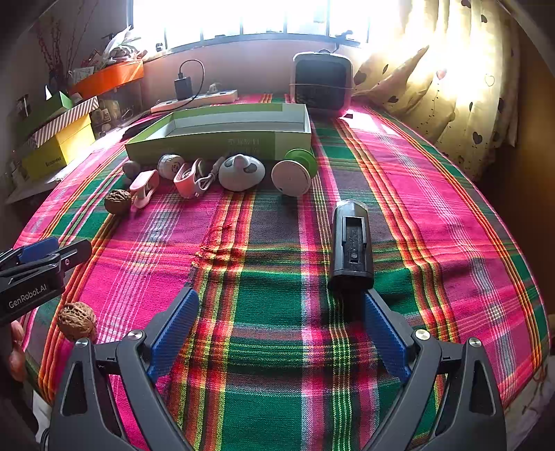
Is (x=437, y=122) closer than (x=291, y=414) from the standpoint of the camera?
No

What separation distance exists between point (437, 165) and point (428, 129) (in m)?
0.50

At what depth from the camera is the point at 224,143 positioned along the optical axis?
21.4 cm

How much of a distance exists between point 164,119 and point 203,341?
0.35 metres

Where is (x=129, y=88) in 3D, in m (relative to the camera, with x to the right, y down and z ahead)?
(-0.492, -0.487, 0.466)

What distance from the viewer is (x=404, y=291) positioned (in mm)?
115

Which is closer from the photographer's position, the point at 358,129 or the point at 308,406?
the point at 308,406

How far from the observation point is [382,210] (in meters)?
0.17

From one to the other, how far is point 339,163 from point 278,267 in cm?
15.5

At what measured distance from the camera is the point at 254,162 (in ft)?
0.62

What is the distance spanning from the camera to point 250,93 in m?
0.58

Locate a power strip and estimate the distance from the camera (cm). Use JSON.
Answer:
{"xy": [197, 102], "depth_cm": 47.1}

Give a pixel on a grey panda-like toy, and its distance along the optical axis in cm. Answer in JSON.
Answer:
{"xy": [240, 172], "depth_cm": 18.4}

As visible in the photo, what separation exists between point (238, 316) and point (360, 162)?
8.47 inches

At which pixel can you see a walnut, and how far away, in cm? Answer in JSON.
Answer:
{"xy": [117, 202], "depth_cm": 15.7}

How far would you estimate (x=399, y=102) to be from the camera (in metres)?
0.50

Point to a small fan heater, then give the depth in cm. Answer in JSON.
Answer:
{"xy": [322, 83], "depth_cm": 31.2}

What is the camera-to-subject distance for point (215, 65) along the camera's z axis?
0.52m

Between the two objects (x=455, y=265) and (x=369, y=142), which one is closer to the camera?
(x=455, y=265)

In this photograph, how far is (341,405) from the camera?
0.242 ft

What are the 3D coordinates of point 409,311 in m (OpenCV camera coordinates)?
(0.082, 0.048, 0.107)

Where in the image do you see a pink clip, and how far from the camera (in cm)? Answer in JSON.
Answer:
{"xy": [143, 187], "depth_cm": 17.3}

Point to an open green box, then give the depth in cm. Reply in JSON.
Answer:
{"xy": [221, 139], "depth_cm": 21.0}
